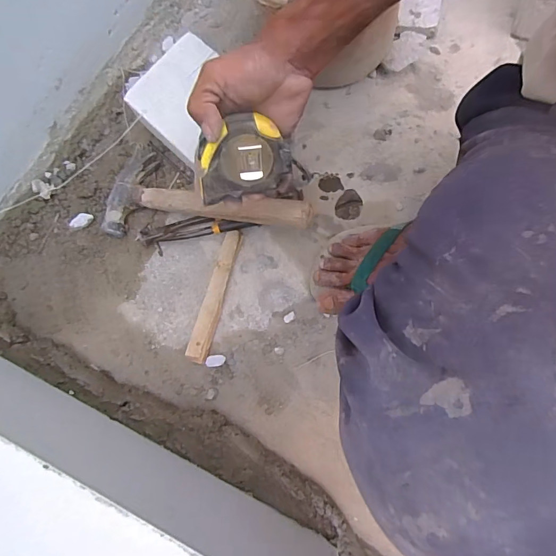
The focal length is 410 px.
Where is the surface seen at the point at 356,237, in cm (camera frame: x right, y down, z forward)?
(10.4, -5.3, 54.3)

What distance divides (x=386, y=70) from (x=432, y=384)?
2.071 feet

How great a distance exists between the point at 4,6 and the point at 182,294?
402mm

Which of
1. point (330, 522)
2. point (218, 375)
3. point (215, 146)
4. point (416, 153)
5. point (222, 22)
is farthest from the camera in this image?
point (222, 22)

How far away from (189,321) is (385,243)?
0.921 feet

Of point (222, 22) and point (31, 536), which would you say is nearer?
point (31, 536)

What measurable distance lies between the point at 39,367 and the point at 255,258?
0.31 m

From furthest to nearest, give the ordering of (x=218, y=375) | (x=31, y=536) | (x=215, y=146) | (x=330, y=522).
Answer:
(x=218, y=375)
(x=330, y=522)
(x=215, y=146)
(x=31, y=536)

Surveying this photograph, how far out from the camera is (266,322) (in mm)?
551

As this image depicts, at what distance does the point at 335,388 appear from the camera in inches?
20.68

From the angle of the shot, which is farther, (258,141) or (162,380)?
(162,380)

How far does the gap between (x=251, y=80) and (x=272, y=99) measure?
37 millimetres

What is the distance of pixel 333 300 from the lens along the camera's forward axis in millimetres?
528

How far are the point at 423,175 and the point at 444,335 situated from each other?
0.51 meters

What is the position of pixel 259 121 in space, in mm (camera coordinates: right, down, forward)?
(-18, -148, 385)

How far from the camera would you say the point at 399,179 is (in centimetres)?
59.3

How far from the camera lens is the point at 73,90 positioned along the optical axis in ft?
1.95

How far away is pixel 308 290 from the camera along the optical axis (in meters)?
0.56

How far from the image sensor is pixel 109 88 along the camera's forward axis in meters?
0.64

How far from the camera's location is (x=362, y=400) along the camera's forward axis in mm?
144

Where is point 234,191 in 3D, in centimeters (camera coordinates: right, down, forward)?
(-4.5, -8.8, 41.5)

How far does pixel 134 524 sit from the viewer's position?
0.29 meters
